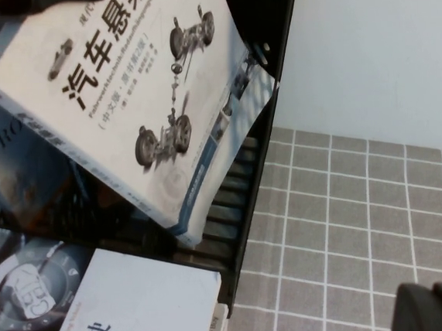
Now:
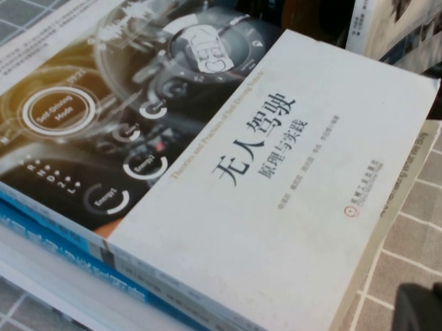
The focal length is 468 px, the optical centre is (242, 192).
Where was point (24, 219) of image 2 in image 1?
out of view
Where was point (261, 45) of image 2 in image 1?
[76, 272]
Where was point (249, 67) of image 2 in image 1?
[69, 301]
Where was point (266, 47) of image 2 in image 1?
[81, 274]
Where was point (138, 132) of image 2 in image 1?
out of view
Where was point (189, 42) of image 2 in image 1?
[13, 288]
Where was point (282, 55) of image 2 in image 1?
[95, 278]
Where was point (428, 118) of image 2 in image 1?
[219, 299]
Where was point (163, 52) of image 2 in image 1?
out of view
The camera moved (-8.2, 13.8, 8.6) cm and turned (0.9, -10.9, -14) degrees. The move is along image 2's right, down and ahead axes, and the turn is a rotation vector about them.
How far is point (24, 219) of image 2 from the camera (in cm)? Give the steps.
In image 1: out of view, so can't triangulate
Depth ~ 24.4 cm
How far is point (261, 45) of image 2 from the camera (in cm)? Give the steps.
In image 1: (76, 272)
Lens distortion: small
Corrected for the turn = (76, 272) rotated by (-0.9, 10.9, 14) degrees = (156, 245)
Disparity in y = 245 - 45 = 200 px
Pixels from centre = 245 - 192 = 53 px
Depth = (focal length * move down - pixels from centre * move ahead) / disparity = (468 * 13.8 - 53 * 8.6) / 200 = (6458.4 - 455.8) / 200 = 6002.6 / 200 = 30.0 cm
